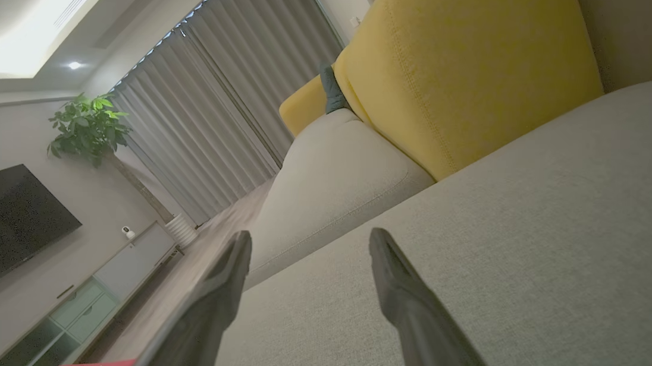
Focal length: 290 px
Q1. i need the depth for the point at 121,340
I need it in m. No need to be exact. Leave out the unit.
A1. 2.0

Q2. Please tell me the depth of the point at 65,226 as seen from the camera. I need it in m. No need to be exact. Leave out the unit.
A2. 2.4

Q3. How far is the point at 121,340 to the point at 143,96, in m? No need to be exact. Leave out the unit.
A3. 3.1

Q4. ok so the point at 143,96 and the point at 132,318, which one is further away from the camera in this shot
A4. point at 143,96

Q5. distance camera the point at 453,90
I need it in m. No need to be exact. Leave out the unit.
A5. 0.5

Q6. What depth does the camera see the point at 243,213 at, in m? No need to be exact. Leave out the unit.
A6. 3.2

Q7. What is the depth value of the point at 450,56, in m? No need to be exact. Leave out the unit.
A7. 0.5

